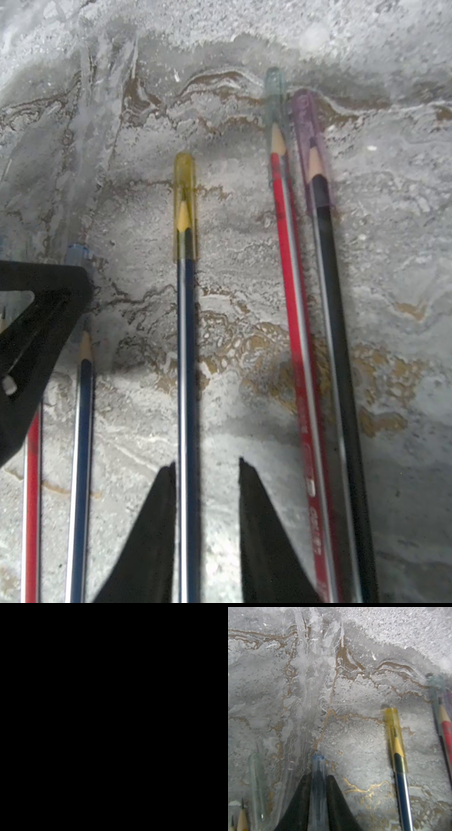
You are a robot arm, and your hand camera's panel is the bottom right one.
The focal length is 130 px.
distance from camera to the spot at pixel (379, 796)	10 centimetres
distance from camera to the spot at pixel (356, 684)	11 centimetres
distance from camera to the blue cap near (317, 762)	10 centimetres
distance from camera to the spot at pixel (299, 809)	6 centimetres
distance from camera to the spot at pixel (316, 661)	10 centimetres
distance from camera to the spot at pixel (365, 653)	11 centimetres
